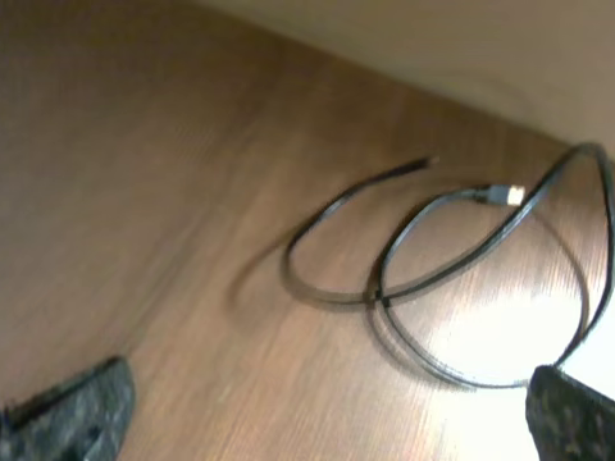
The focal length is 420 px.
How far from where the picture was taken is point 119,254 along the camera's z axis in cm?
30.0

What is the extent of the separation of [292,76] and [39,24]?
224 millimetres

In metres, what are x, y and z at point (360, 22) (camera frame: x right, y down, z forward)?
(0.043, -0.166, 0.329)

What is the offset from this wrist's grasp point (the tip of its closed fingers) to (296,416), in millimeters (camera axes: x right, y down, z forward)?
(-12, 84, 171)

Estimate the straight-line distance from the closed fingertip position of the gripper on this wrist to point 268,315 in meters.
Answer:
0.20

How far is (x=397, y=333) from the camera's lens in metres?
0.29

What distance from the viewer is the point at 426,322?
289 mm

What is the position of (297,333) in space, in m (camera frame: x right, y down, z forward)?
(-0.006, 0.070, 0.284)

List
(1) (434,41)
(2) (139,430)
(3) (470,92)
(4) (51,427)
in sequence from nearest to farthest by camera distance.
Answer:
1. (4) (51,427)
2. (2) (139,430)
3. (1) (434,41)
4. (3) (470,92)

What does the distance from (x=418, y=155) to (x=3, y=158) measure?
320mm

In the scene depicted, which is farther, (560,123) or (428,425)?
(560,123)

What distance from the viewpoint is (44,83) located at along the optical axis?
35.0 centimetres

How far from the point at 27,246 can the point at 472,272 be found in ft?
1.04

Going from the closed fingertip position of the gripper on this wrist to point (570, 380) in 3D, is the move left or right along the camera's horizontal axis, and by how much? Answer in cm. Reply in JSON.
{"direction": "right", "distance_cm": 4.6}

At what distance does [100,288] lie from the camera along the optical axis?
11.45 inches

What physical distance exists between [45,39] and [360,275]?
33.5cm

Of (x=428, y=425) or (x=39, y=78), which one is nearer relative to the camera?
(x=428, y=425)

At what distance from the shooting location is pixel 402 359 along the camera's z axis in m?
0.28

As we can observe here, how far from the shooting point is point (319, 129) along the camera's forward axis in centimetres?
34.3

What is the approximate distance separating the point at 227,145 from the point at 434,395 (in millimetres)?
240

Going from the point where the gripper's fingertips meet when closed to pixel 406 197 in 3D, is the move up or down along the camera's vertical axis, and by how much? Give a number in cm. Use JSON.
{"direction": "up", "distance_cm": 6.0}

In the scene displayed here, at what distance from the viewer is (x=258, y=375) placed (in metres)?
0.27

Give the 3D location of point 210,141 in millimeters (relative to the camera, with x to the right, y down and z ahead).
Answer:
(-76, -71, 336)

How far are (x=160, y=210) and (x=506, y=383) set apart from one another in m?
0.27

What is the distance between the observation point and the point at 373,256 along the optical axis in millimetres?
305

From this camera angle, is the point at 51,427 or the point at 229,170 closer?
the point at 51,427

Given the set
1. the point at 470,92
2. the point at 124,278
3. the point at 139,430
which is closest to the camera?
the point at 139,430
